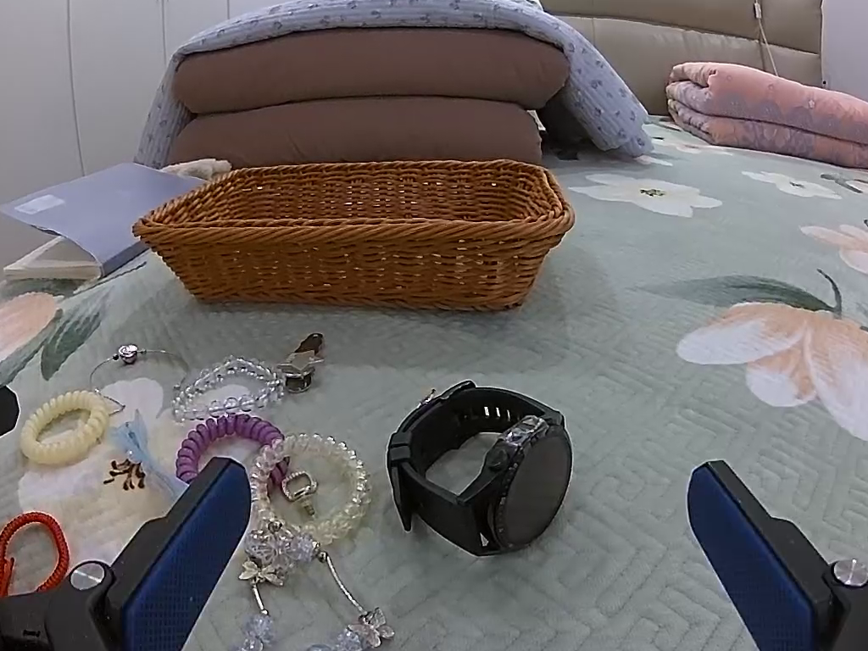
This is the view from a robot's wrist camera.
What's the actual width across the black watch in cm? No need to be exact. roughly 7 cm
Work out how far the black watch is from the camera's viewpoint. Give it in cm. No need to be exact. roughly 15 cm
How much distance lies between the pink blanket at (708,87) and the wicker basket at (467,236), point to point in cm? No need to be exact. roughly 124 cm
